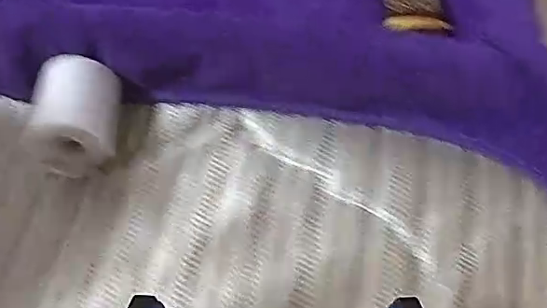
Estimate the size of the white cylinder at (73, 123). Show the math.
Real size ≈ 4.1 cm
Edge pixels: (64, 176), (86, 58)
Apparent size = √((86 - 64)² + (176 - 58)²) = 120 px
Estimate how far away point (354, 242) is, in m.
0.168
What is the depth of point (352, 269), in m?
0.164
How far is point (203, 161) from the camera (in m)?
0.190
